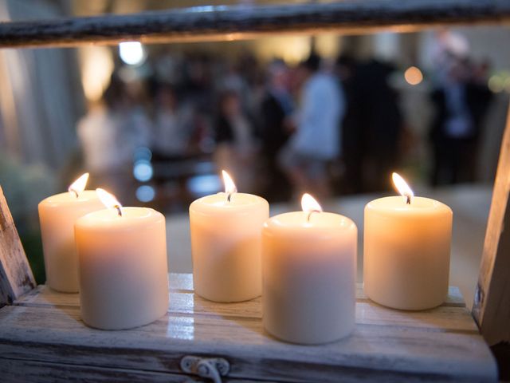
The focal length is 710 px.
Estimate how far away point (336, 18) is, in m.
0.505
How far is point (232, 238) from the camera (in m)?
0.553
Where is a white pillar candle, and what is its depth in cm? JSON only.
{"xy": [308, 275], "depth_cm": 51.7}
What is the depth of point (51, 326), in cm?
54.5
